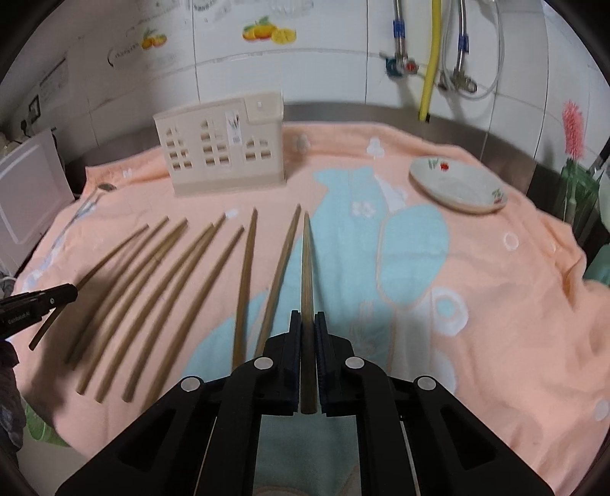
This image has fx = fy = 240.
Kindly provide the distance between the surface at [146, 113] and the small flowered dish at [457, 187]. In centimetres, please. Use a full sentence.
Taking depth into account, the surface at [146, 113] and the small flowered dish at [457, 187] are 64.9 centimeters apart.

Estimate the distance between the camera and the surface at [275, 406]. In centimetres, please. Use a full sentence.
From the lens, the surface at [275, 406] is about 6.1 centimeters away.

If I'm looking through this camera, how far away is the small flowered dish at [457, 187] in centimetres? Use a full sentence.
Along the camera's viewing axis, the small flowered dish at [457, 187] is 33.7 centimeters out.

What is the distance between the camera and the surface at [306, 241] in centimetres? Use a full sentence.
The surface at [306, 241] has a depth from the camera of 23.4 centimeters.

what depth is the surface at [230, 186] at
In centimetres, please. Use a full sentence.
Relative to the camera, the surface at [230, 186] sits at a depth of 33.4 centimeters.

